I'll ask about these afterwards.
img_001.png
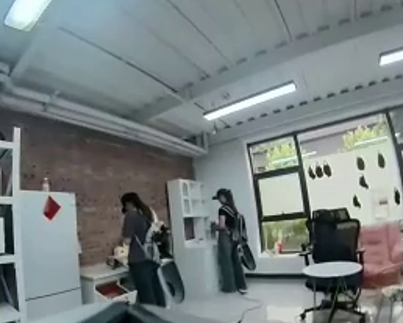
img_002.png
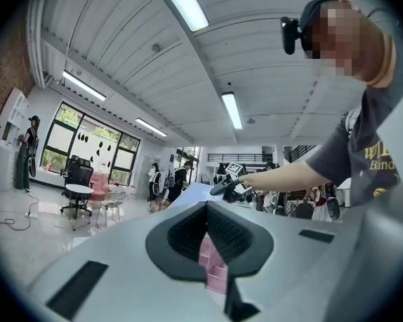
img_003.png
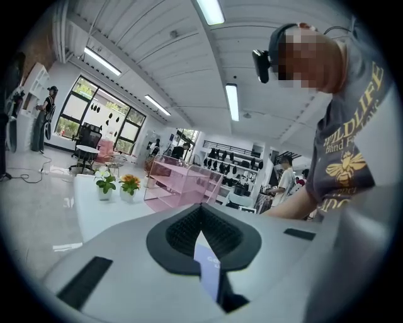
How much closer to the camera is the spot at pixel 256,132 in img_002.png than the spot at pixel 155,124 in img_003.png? 1.62 m
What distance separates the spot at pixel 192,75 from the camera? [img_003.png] approximately 1.73 m
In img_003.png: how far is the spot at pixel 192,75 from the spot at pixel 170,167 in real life approximately 2.30 m
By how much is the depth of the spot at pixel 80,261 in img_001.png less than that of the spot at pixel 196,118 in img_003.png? 1.60 m
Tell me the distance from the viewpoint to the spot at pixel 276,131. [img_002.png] approximately 2.83 m
